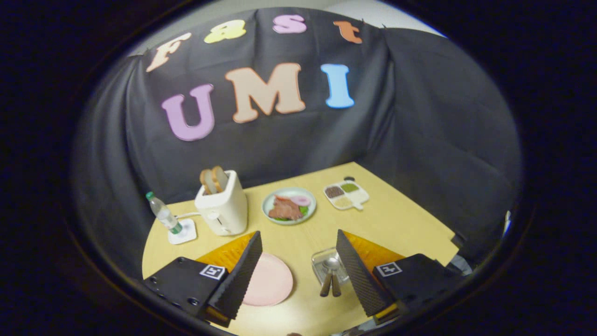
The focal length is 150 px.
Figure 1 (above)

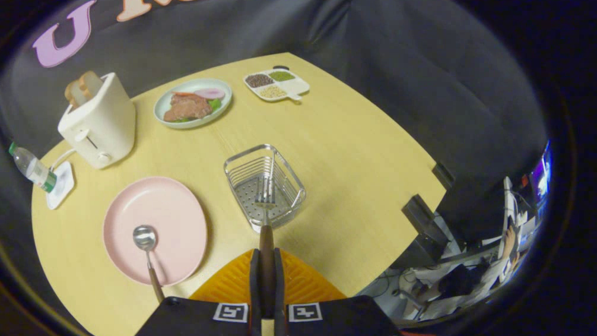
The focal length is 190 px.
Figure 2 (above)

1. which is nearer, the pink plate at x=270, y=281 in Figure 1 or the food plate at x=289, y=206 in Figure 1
the pink plate
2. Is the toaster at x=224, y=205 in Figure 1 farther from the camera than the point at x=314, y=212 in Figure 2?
yes
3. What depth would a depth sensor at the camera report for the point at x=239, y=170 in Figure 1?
75.7 centimeters
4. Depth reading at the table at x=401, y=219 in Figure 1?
44.5 centimeters
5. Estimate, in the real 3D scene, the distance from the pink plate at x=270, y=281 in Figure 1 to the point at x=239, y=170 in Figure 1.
62.9 centimeters
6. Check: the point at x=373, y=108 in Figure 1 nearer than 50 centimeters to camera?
no
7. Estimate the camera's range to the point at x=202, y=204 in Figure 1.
35.5 centimeters
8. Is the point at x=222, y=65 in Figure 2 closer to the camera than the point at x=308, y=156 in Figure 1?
yes
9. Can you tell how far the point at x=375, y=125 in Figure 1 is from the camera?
80.1 centimeters
